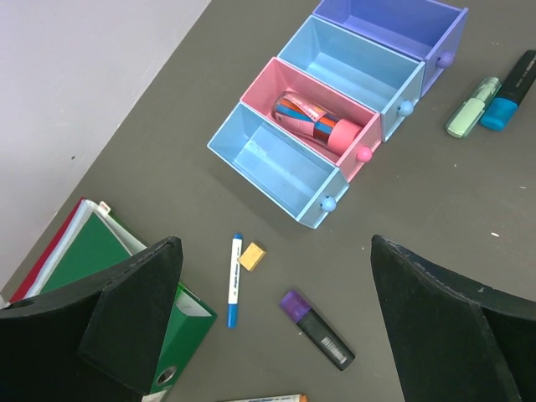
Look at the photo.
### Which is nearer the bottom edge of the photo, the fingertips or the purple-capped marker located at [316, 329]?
the purple-capped marker located at [316, 329]

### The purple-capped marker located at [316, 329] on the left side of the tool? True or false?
false

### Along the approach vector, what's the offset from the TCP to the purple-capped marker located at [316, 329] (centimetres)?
~5.1 cm

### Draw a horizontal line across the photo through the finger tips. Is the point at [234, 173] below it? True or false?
false

